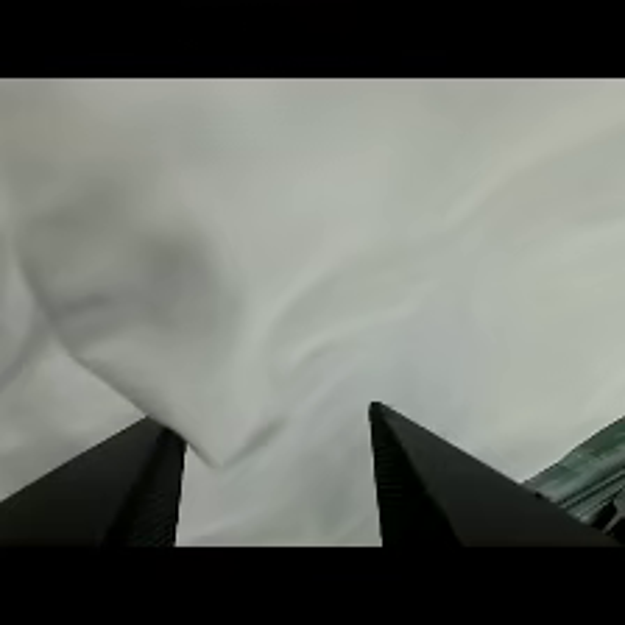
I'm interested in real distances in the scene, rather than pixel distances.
<question>Distance from the point at (x=352, y=99) to the point at (x=411, y=249)? Answer in a sentence.</question>
<answer>It comes to 6.9 centimeters.</answer>
<question>Please identify which of the point at (x=352, y=99) and the point at (x=34, y=193) is nearest the camera. Tell me briefly.</question>
<answer>Looks like the point at (x=34, y=193).</answer>
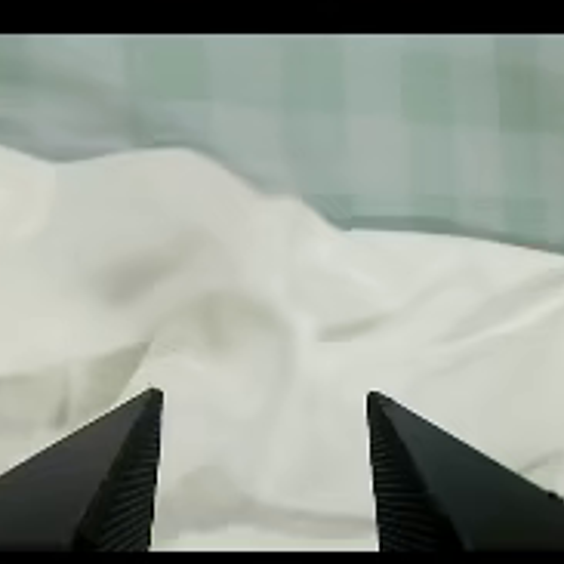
<question>Distance from the point at (x=217, y=337) to the point at (x=186, y=491)? Answer in a sentence.</question>
<answer>It comes to 6.8 centimeters.</answer>
